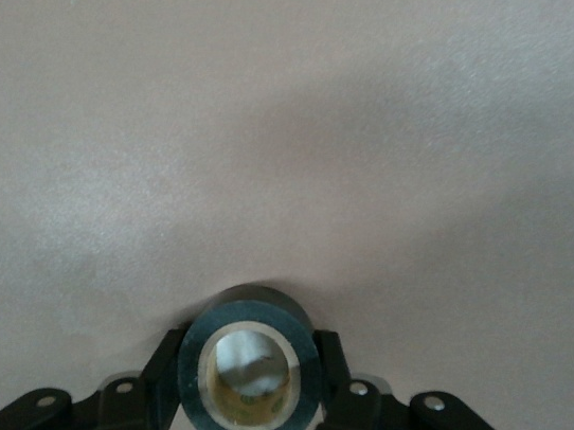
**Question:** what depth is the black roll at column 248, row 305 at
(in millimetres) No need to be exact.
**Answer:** About 137 millimeters.

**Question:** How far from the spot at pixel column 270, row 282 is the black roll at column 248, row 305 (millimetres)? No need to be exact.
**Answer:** About 17 millimeters.

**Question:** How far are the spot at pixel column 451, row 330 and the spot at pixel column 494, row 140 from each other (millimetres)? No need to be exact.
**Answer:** About 71 millimeters.

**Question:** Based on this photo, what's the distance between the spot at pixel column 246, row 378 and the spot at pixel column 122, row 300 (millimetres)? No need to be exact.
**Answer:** About 55 millimeters.

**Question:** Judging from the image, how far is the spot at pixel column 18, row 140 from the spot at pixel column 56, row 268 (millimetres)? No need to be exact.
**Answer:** About 49 millimeters.

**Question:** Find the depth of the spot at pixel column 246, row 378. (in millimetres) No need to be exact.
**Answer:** About 153 millimeters.

